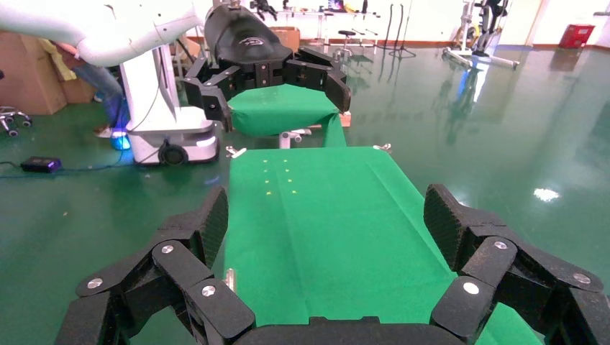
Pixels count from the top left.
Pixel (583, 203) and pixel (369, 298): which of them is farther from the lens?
pixel (583, 203)

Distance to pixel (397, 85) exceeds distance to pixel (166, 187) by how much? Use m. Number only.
1.71

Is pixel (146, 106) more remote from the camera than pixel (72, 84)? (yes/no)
No.

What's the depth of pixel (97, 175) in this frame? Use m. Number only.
2.15

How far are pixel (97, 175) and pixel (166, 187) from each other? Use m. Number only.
0.55

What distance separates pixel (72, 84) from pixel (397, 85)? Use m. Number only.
3.52

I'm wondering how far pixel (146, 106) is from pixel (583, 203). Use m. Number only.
2.83

